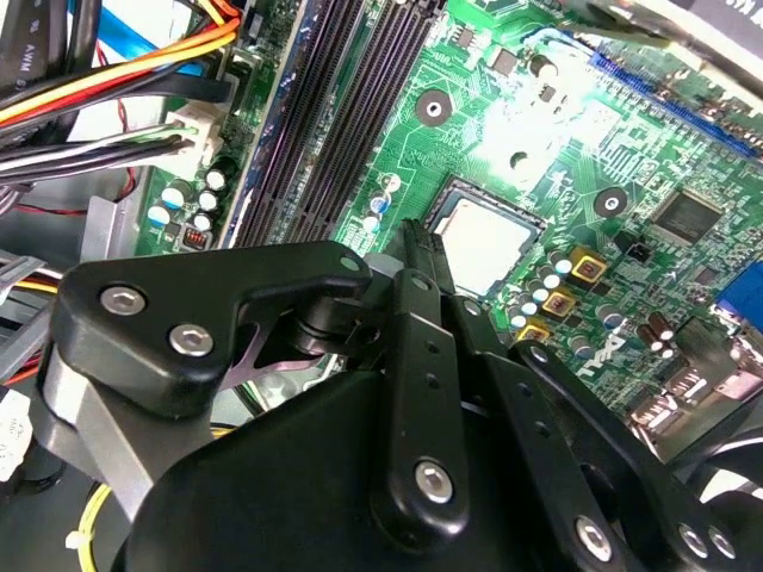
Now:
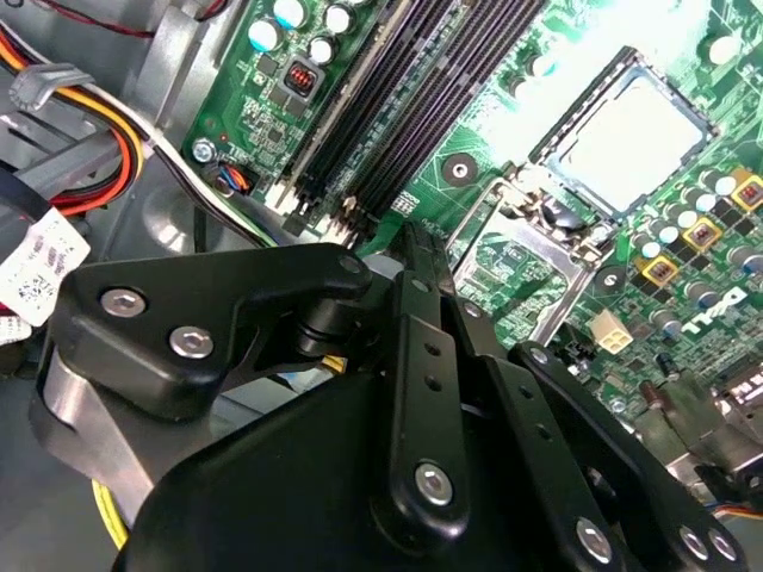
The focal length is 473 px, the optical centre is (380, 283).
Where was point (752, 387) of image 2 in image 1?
[654, 416]
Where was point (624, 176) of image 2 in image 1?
[476, 270]
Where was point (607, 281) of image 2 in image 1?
hidden
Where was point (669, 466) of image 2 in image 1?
hidden
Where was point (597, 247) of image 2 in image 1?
hidden
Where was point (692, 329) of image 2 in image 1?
[587, 373]
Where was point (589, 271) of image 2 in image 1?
hidden
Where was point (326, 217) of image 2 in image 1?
hidden
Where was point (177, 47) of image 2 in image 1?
[105, 221]
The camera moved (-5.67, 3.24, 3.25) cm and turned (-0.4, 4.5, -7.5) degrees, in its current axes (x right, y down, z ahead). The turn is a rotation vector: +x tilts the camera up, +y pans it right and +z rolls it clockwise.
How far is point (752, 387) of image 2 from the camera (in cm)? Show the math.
Match in image 1: (654, 416)
Lens distortion: small
Corrected for the turn = (654, 416) rotated by (0.4, -4.5, 7.5) degrees = (588, 438)
Parallax in x = 588 - 752 = -164 px
Pixels from centre = 588 - 380 = 208 px
Depth = (focal length × move right - pixels from centre × move ahead) / parallax = (473 × (-5.67) - 208 × 3.25) / (-164) = (-2681.91 - 676) / (-164) = -3357.91 / (-164) = 20.5 cm
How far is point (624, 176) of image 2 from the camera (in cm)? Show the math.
Match in image 1: (476, 270)
Lens distortion: small
Corrected for the turn = (476, 270) rotated by (0.4, -4.5, 7.5) degrees = (439, 277)
Parallax in x = 439 - 624 = -185 px
Pixels from centre = 439 - 380 = 59 px
Depth = (focal length × move right - pixels from centre × move ahead) / parallax = (473 × (-5.67) - 59 × 3.25) / (-185) = (-2681.91 - 191.75) / (-185) = -2873.66 / (-185) = 15.5 cm
